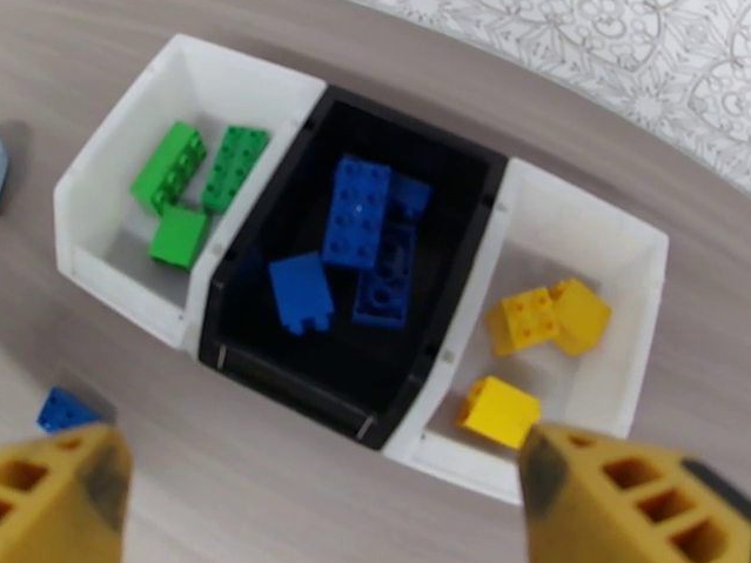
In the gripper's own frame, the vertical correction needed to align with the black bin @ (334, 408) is 12.7 cm down.
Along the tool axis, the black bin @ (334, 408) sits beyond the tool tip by 12.1 cm.
